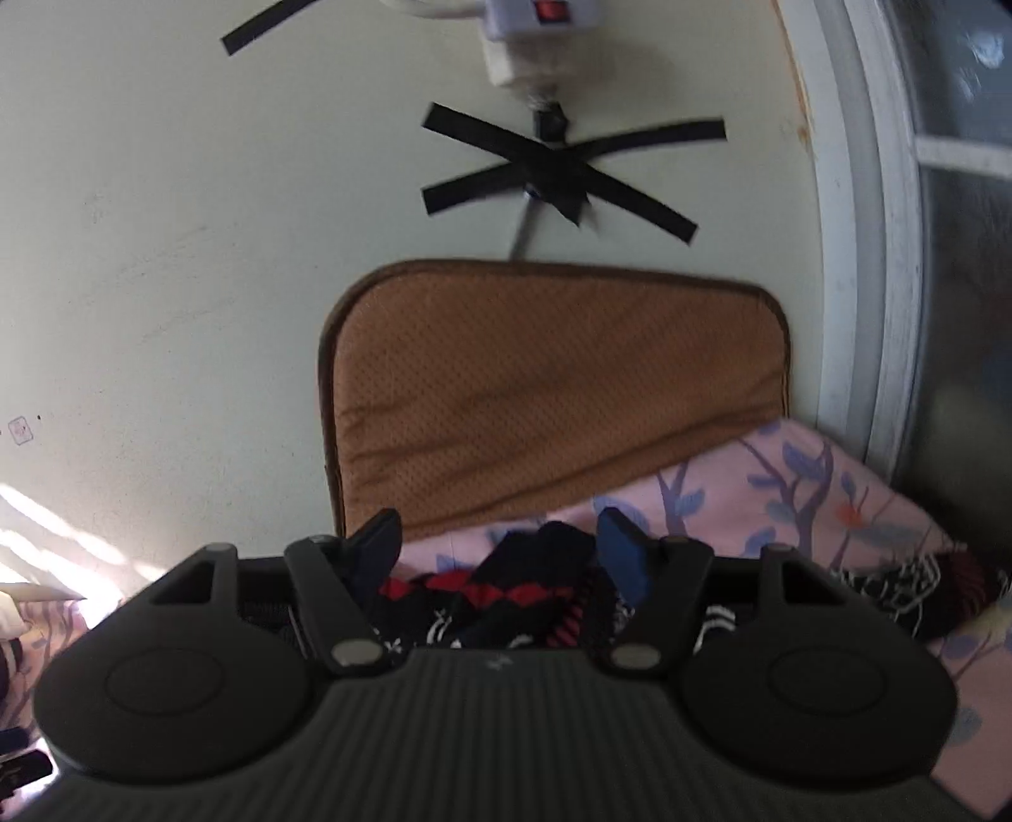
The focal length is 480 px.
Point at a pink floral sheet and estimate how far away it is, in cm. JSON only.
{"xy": [782, 484], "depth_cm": 28.2}
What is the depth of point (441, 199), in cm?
25.4
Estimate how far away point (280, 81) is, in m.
0.210
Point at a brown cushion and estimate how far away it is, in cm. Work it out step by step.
Pixel: (482, 392)
Opposite edges: (546, 264), (566, 504)
Span in pixels = sqrt((566 - 546)^2 + (504 - 264)^2) = 241 px
True span: about 15.4 cm
Distance from the camera = focal length * true span / span in pixels = 480 * 15.4 / 241 = 30.7 cm
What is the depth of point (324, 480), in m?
0.293
